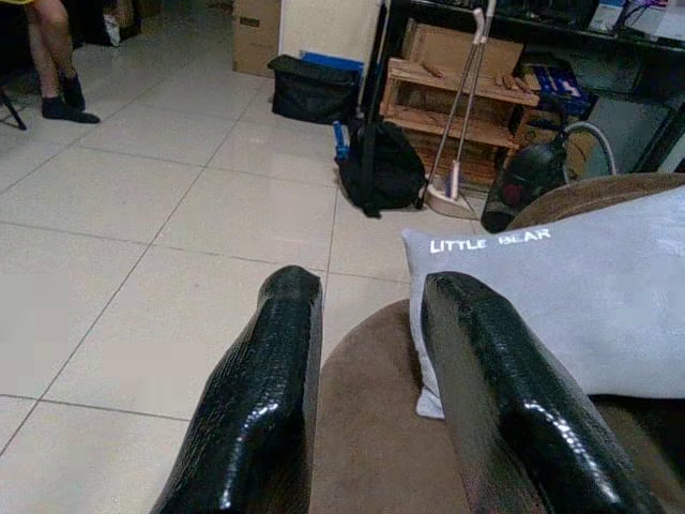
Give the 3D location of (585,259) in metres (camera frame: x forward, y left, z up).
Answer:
(0.477, -0.266, -0.007)

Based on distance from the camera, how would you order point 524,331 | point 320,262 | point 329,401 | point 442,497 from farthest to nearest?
point 320,262
point 329,401
point 442,497
point 524,331

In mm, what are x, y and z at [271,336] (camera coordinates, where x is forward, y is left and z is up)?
(66, 11, -13)

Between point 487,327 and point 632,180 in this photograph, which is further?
point 632,180

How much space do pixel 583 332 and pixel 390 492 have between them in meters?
0.26

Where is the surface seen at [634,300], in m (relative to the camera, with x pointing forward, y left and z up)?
(0.446, -0.298, -0.048)

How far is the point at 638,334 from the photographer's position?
17.27 inches

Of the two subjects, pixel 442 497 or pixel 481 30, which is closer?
pixel 442 497

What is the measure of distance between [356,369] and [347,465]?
0.438 ft

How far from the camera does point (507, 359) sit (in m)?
0.07

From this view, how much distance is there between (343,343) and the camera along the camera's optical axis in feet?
2.14

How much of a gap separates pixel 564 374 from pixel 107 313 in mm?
1200

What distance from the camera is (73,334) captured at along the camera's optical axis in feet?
3.34

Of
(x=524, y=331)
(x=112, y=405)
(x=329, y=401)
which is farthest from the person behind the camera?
(x=112, y=405)

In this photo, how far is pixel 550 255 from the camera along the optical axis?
1.627 ft

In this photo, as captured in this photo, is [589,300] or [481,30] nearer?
[589,300]

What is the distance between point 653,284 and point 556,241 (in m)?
0.10

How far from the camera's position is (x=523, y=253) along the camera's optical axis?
510mm

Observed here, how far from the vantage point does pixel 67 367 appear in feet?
3.11

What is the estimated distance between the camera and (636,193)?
0.59 meters

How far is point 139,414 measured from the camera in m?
0.89

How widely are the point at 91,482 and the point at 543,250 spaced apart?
848 mm

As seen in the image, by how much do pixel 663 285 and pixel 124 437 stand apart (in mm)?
918
